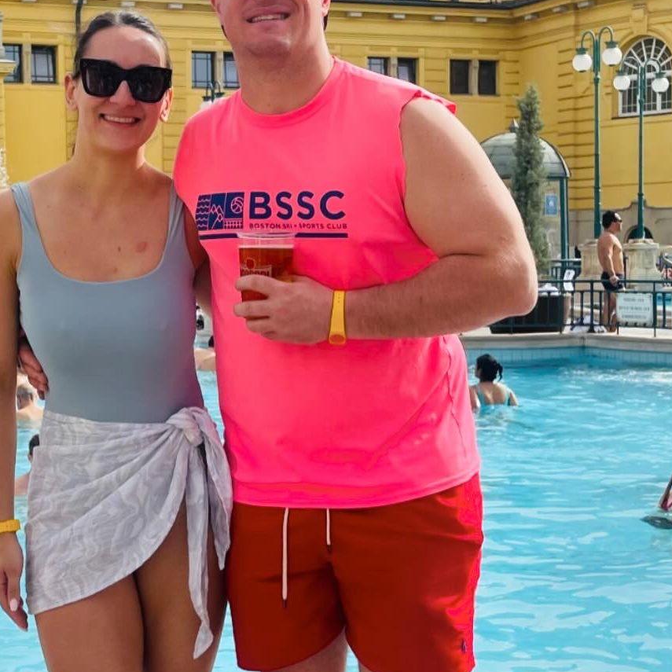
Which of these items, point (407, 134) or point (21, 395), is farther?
point (21, 395)

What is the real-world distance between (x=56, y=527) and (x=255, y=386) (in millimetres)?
517

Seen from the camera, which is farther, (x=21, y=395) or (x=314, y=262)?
(x=21, y=395)

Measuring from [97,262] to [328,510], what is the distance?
72 cm

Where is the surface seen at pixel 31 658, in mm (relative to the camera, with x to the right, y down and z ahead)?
(-1793, 1903, 7370)

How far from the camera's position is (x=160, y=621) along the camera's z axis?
2.67 meters

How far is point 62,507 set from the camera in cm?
263

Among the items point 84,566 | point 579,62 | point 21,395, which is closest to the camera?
point 84,566

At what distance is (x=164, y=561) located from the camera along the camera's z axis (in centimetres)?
265

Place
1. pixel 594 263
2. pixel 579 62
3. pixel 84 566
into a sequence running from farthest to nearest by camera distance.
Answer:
pixel 594 263 → pixel 579 62 → pixel 84 566

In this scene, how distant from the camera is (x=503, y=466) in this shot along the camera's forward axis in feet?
42.0

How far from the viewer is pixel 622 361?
61.6 ft

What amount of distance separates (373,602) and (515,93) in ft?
139

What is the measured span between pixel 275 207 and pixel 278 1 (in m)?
0.44

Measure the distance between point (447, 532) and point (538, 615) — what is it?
5902mm

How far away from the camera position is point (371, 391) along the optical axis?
2.70 meters

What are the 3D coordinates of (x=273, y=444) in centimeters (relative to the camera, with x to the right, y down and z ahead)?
(-14, 23, 273)

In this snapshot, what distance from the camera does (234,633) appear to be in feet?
8.81

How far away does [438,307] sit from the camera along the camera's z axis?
2563 millimetres

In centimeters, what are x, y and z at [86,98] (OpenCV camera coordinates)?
(-55, -52, 274)

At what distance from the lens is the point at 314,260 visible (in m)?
2.68

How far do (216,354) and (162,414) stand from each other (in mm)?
251

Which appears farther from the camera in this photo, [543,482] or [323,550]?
[543,482]
